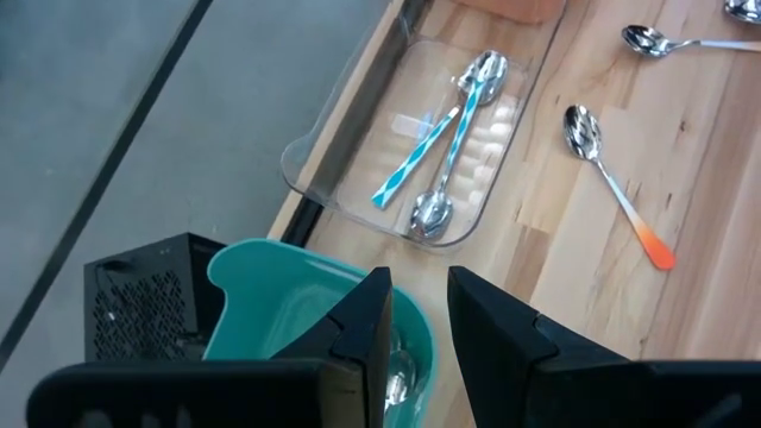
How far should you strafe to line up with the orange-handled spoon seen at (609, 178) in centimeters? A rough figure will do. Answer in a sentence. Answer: To be in line with the orange-handled spoon seen at (609, 178), the fingertips should slide 20 cm right.
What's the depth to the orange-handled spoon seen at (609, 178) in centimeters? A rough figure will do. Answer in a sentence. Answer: The estimated depth of the orange-handled spoon seen at (609, 178) from the camera is 36 cm.
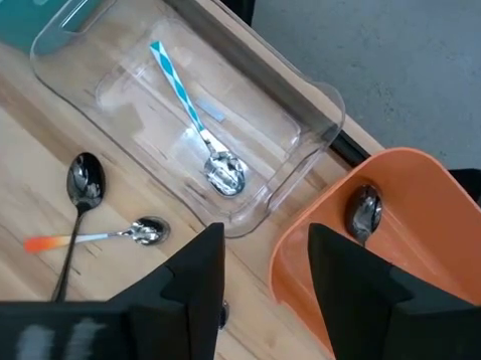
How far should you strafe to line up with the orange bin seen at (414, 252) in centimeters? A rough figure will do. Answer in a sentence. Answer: To be in line with the orange bin seen at (414, 252), the fingertips should slide 20 cm right.
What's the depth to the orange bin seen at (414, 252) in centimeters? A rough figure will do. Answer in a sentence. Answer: The estimated depth of the orange bin seen at (414, 252) from the camera is 39 cm.
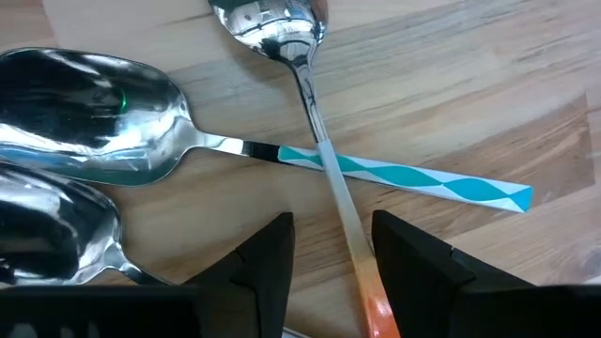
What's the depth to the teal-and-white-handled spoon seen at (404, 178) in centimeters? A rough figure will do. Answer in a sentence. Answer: The estimated depth of the teal-and-white-handled spoon seen at (404, 178) from the camera is 11 cm.
